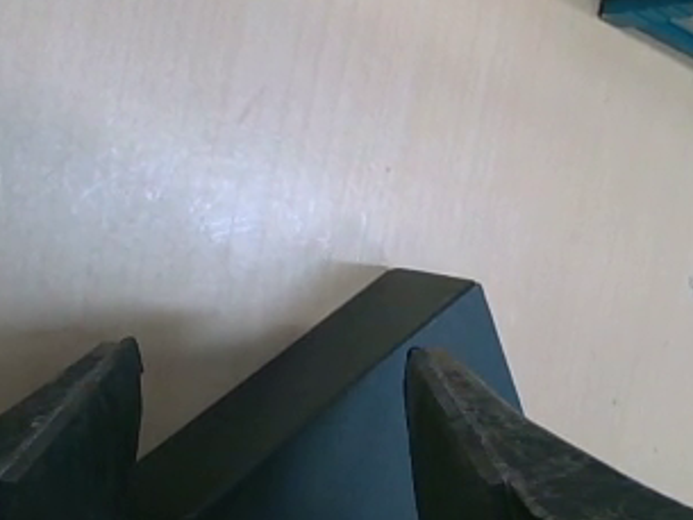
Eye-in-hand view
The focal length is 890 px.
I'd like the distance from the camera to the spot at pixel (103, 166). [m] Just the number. 0.149
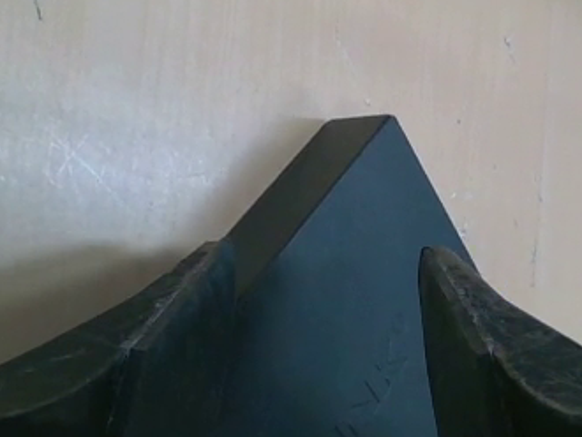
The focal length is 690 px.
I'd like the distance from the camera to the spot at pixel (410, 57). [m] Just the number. 0.224
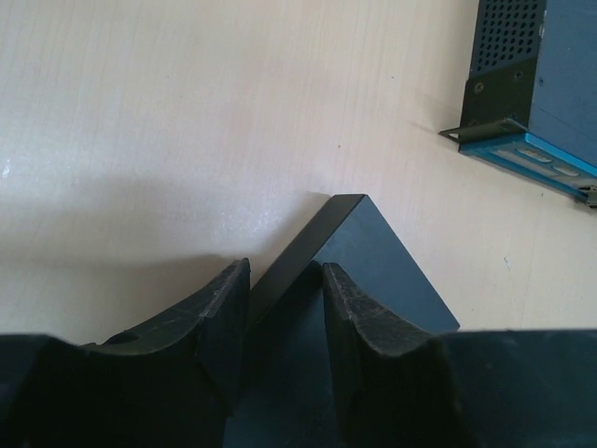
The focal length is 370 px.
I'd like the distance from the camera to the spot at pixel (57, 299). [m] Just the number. 0.128
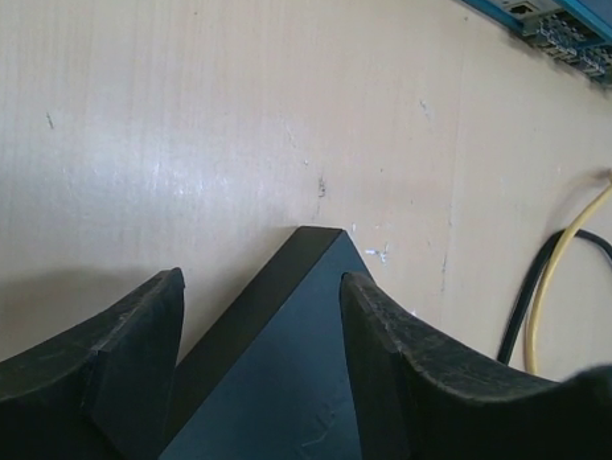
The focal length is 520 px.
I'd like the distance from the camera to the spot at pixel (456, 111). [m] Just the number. 0.287
